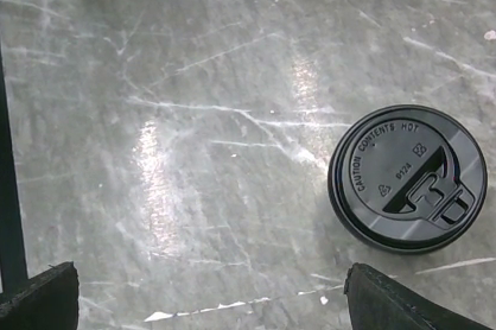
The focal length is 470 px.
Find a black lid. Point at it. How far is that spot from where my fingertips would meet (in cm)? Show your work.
Where the fingertips would meet: pixel (212, 273), depth ≈ 14.9 cm
Black lid: pixel (406, 170), depth ≈ 27.0 cm
Ahead = object depth − fingertip depth = 27.0 − 14.9 = 12.1 cm
Right of the fingertips ≈ 10.8 cm
Down from the fingertips ≈ -4.5 cm
Straight-line distance = √(ahead² + right² + down²) = √(12.1² + 10.8² + (-4.5)²) = 16.8 cm
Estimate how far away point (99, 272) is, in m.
0.41
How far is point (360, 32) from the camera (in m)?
0.40
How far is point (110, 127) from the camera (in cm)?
42.4
